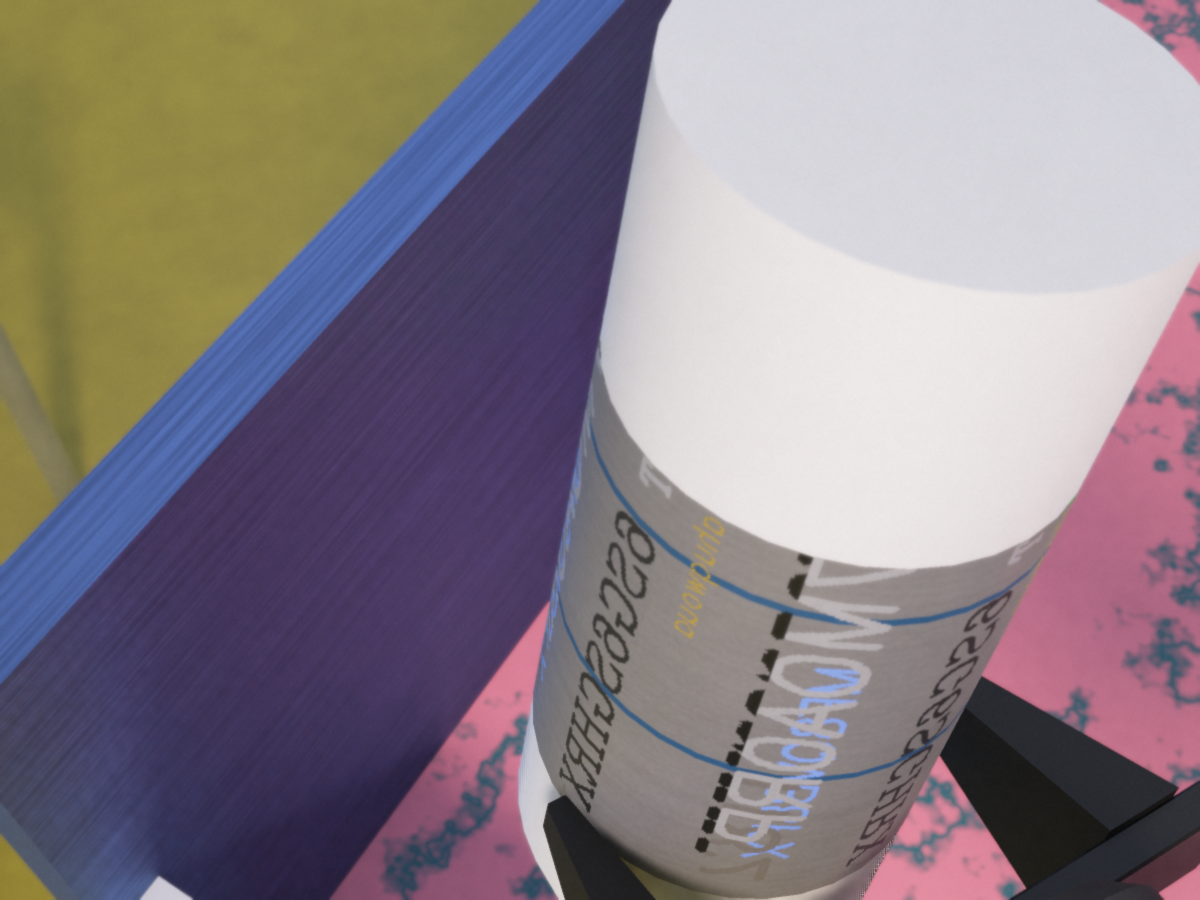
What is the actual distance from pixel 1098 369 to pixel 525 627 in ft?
1.644

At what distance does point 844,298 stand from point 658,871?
0.356 feet

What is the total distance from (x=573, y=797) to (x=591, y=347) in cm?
34.5

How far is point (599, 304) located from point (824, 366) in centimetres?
40.1

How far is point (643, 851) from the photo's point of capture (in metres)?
0.231

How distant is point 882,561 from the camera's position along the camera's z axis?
178 mm

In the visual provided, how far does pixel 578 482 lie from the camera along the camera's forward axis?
0.209m

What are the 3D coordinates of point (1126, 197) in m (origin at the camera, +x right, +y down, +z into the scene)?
(0.051, -0.025, 0.162)

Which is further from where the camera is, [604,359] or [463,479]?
[463,479]

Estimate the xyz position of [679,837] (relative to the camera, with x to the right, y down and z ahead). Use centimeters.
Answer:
(1.1, 5.2, 22.5)

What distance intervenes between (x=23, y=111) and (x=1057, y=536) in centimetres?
153.5

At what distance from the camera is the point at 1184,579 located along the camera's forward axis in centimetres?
66.7

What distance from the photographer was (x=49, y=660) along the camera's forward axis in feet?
1.189

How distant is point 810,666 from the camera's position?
0.192m

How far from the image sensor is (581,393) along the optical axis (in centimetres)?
58.4

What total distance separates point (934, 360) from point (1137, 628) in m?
0.536

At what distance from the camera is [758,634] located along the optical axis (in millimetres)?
190

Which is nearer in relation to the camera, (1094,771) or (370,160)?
(1094,771)

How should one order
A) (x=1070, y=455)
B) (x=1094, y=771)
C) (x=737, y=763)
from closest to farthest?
1. (x=1070, y=455)
2. (x=737, y=763)
3. (x=1094, y=771)

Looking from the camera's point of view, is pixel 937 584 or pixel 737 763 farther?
pixel 737 763

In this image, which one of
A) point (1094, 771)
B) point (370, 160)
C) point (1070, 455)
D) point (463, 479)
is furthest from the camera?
point (370, 160)

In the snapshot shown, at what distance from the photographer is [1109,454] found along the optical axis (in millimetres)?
700

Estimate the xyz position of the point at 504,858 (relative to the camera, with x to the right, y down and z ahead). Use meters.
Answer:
(-0.035, 0.148, 0.605)
